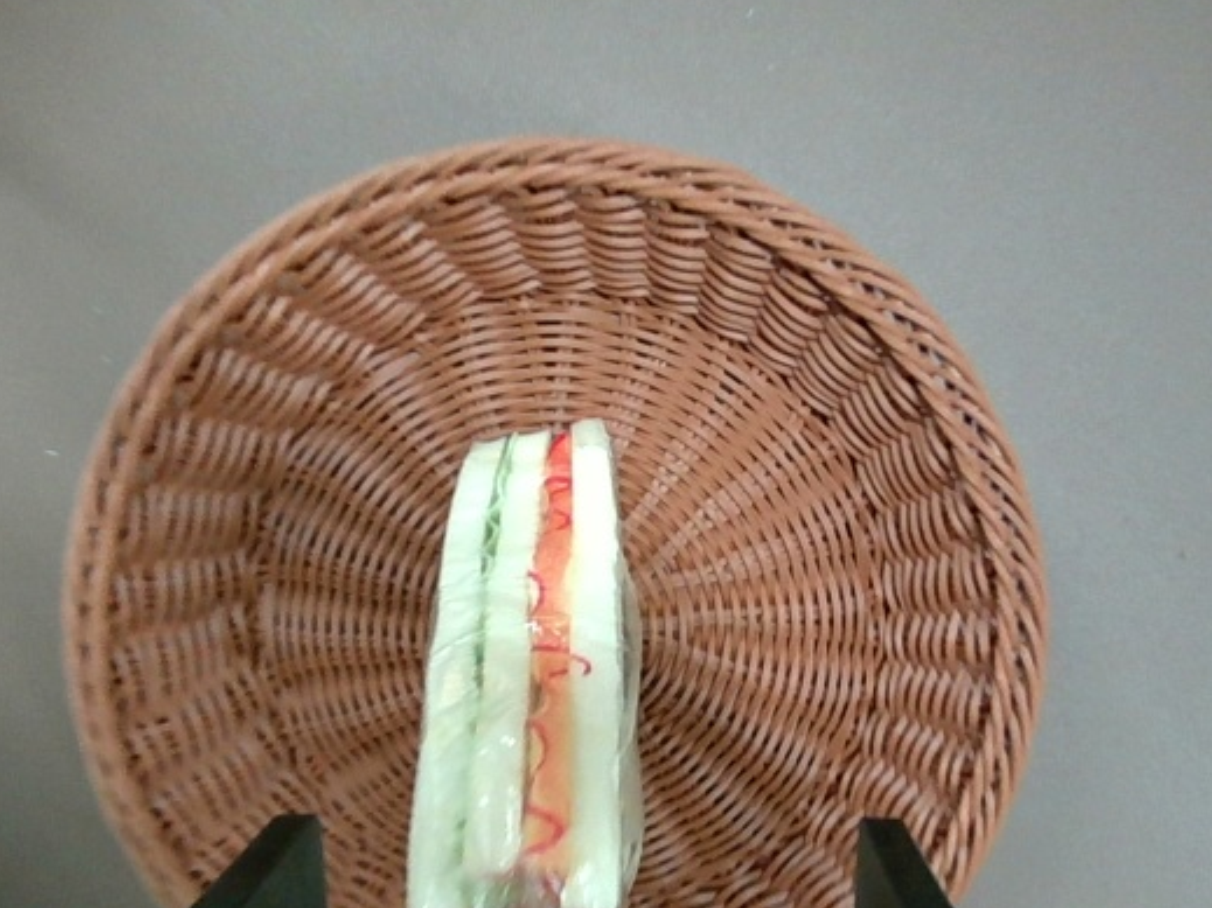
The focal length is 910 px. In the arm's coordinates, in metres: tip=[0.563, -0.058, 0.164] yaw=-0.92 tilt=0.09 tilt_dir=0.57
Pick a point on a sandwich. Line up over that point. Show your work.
Sandwich: pixel (524, 694)
Going straight down, the gripper lands at: (612, 735)
Error right in the picture ≈ -0.022 m
Error up in the picture ≈ 0.011 m
Picture right, in the arm's axes = (cos(yaw), sin(yaw)) = (cos(-0.92), sin(-0.92)) = (0.606, -0.796)
Picture up, in the arm's axes = (-sin(yaw), cos(yaw)) = (0.796, 0.606)
Move = error right · picture right + error up · picture up = -0.022 · (0.606, -0.796) + 0.011 · (0.796, 0.606) = (-0.005, 0.024) m
Target = tip + move = (0.563, -0.058) + (-0.005, 0.024) = (0.558, -0.034) m
Distance to move = √((-0.005)² + 0.024²) = 0.025 m
Lined up before moving (within 0.02 m)? 0.025 ≥ 0.02, so no
